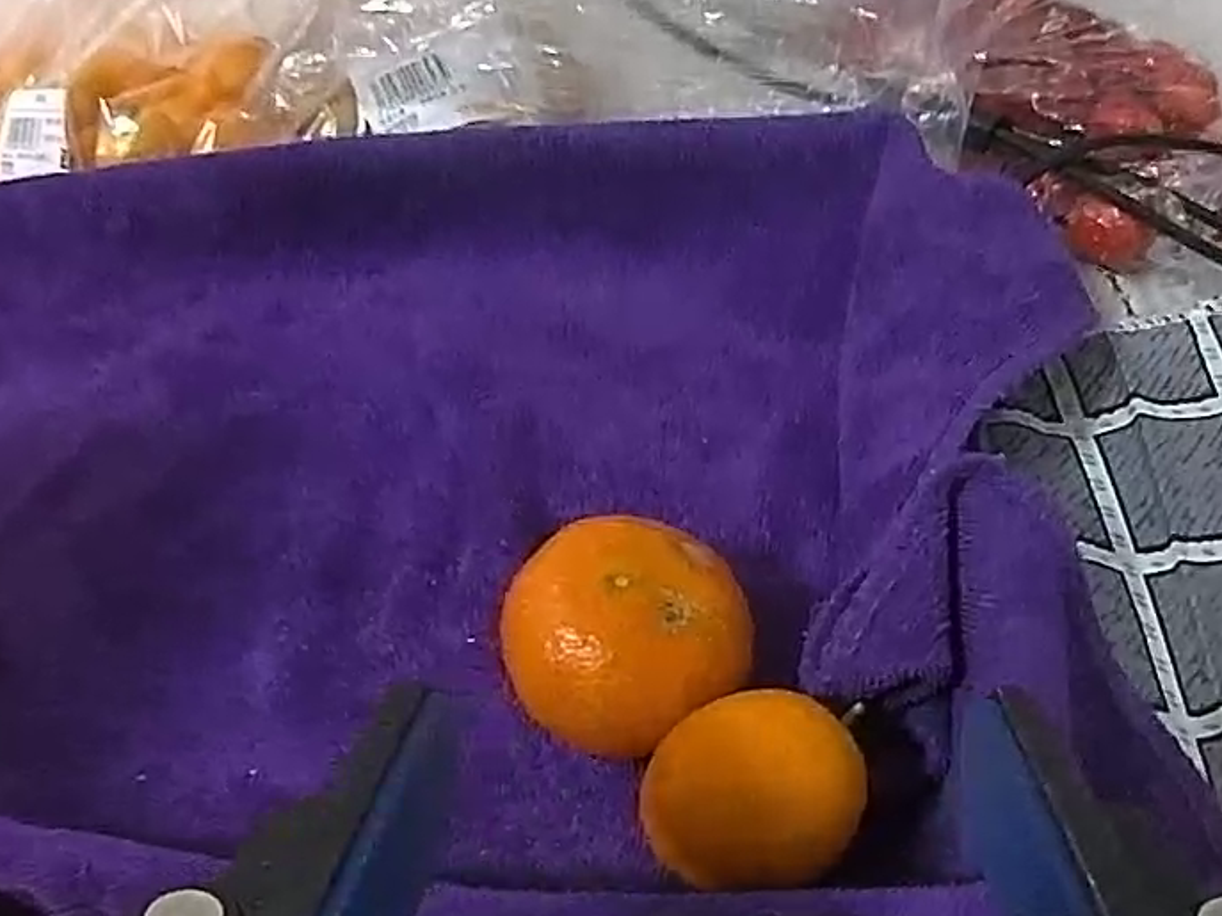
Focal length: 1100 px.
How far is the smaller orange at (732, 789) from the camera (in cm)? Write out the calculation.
Real span ≈ 3.3 cm
Endpoints: (641, 789), (865, 789)
Span in the image = 865 − 641 = 224 px
Depth = focal length × real span ÷ span in the image = 1100 × 3.3 ÷ 224 = 16.2 cm
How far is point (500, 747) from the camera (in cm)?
18.6
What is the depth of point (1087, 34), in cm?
31.8
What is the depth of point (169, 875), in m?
0.137
